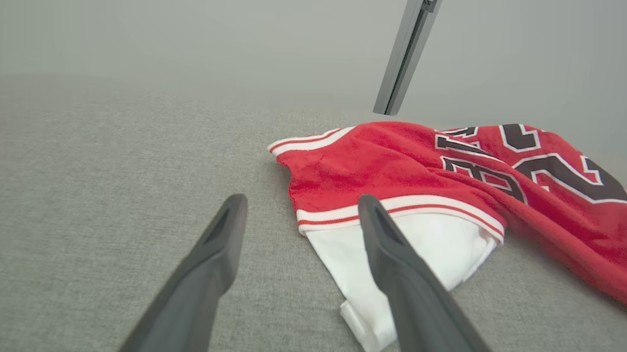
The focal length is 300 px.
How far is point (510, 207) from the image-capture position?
0.218 m

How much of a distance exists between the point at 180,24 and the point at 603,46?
2.951 ft

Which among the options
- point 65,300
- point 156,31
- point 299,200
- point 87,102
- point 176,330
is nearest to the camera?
point 176,330

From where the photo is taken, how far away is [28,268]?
0.156 metres

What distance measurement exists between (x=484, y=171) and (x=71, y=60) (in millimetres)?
841

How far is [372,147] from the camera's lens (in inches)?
9.43

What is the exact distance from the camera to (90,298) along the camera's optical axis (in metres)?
0.149

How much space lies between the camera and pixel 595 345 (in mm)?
171

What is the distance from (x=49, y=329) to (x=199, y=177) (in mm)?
128

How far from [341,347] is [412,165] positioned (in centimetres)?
14.3

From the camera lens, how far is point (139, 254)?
0.172m

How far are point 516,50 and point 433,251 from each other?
0.661m

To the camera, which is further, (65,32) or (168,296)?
(65,32)

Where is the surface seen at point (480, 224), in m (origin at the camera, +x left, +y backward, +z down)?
(-0.116, -0.205, 0.034)

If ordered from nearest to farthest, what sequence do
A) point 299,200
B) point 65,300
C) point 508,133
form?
point 65,300 → point 299,200 → point 508,133

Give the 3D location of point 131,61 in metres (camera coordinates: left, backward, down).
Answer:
(0.404, -0.651, -0.254)

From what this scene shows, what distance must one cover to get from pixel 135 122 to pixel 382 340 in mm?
286

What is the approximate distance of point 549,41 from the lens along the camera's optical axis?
61.9 cm

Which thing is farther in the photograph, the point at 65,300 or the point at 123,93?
the point at 123,93

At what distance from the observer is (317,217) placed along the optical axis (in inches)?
7.96

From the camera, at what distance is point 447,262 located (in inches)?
7.02

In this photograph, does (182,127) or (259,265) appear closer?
(259,265)

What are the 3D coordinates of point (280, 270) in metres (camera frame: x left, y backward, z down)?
(0.020, -0.178, 0.057)
